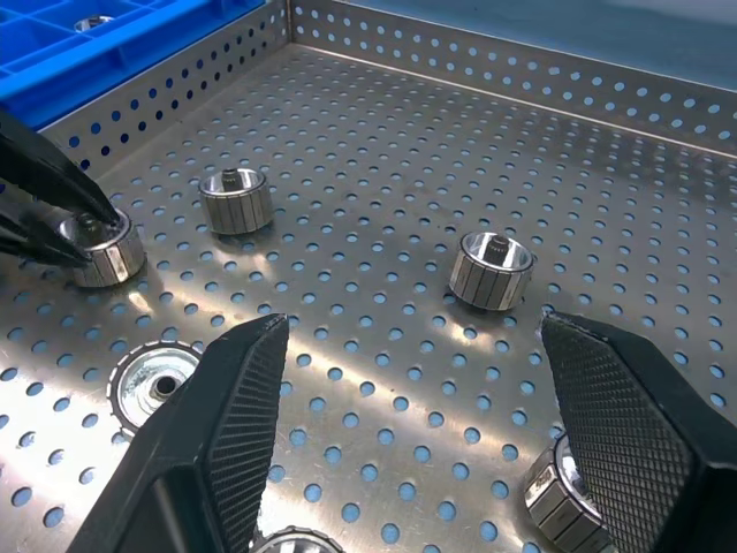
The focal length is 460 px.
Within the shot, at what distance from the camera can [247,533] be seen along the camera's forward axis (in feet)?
0.236

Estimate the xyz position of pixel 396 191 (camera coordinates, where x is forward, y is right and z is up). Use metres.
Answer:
(0.306, 0.023, 0.056)

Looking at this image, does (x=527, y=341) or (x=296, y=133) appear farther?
(x=296, y=133)

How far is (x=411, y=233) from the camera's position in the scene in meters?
0.280

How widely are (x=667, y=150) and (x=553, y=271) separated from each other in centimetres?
18.7

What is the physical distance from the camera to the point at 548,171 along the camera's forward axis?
1.080 feet

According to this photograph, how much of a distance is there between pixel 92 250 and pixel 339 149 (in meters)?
0.181

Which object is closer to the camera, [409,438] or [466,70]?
[409,438]

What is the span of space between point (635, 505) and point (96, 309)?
24.1 centimetres

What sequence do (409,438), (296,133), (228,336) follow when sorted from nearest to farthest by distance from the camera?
1. (228,336)
2. (409,438)
3. (296,133)

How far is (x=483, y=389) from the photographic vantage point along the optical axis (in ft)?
0.697

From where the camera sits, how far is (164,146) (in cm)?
32.8

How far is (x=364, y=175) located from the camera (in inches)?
12.46

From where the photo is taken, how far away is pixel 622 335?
0.261 ft

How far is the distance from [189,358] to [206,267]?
0.079 metres

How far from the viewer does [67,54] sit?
28.0cm

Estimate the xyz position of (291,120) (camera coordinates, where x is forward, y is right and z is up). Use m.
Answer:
(0.361, -0.056, 0.122)

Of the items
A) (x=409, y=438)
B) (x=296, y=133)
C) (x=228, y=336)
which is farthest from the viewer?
(x=296, y=133)

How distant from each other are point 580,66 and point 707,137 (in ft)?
0.371

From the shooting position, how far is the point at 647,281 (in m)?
0.261

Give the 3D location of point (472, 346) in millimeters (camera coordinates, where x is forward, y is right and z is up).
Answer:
(228, 55, -36)

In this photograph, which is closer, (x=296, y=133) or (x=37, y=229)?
(x=37, y=229)

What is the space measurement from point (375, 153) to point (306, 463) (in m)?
0.225
